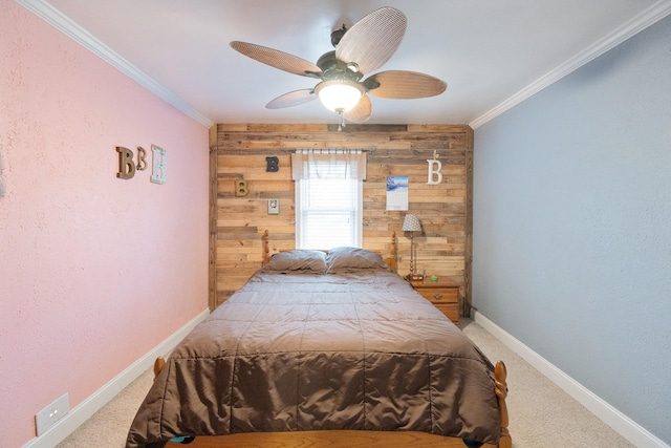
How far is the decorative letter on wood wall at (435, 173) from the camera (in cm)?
376.4
